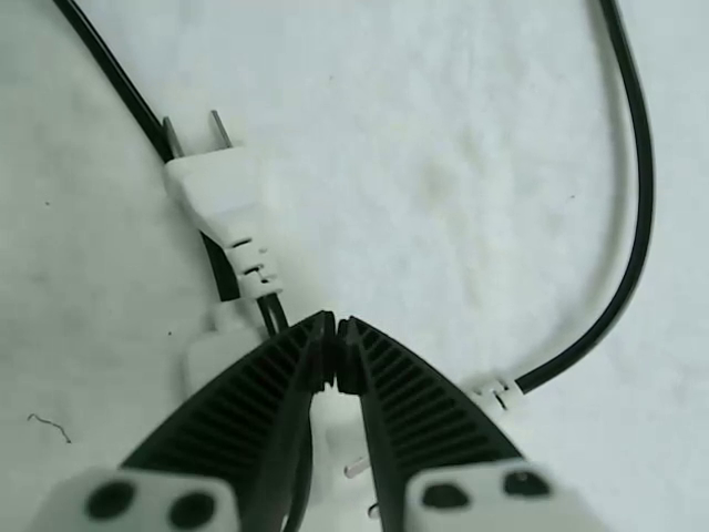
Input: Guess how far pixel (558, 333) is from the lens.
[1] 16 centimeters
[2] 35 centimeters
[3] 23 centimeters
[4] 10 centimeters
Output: 1
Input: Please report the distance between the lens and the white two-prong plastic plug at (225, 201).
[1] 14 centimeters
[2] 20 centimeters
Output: 1
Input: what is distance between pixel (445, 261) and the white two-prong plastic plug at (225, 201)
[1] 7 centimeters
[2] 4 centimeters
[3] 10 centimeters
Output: 1
